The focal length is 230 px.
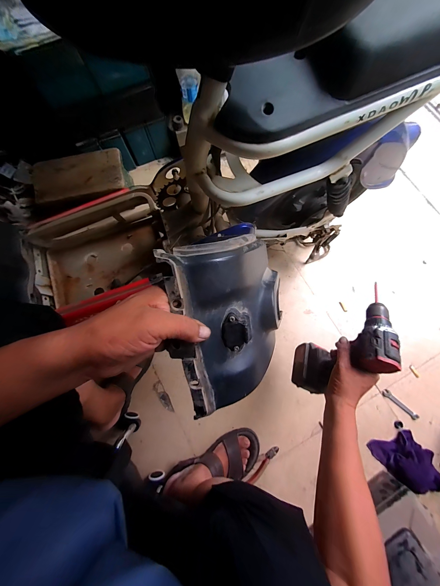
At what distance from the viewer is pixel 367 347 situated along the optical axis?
0.418 m

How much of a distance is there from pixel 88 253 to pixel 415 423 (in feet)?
3.685

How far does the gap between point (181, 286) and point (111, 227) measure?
523 mm

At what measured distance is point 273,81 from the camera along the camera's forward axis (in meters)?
0.266

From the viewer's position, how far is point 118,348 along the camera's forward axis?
0.197 metres

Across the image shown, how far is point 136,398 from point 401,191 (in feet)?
3.939

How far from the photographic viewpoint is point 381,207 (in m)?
0.868

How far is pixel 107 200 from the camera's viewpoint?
1.861 feet

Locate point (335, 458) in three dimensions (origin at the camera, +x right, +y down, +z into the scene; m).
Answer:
(0.197, 0.283, 0.385)

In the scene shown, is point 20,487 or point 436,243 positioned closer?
point 20,487

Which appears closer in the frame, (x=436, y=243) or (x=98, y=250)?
(x=98, y=250)

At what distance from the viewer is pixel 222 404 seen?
27.7cm

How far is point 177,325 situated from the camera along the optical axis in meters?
0.212

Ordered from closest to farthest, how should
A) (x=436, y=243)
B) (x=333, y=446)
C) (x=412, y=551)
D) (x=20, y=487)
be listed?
(x=20, y=487) < (x=333, y=446) < (x=412, y=551) < (x=436, y=243)

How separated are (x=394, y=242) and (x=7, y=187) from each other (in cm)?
148.7

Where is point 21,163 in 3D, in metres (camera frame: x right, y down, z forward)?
(-0.731, -0.479, 0.834)

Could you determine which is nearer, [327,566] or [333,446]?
[327,566]

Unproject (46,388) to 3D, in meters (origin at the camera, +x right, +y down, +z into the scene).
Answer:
(-0.163, 0.090, 0.213)

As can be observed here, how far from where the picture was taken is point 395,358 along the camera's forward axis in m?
0.382

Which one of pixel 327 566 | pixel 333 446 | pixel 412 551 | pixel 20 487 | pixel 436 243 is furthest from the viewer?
pixel 436 243

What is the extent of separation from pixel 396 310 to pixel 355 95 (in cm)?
75.4

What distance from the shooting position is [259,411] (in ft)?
2.414

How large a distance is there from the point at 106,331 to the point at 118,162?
77.8 cm
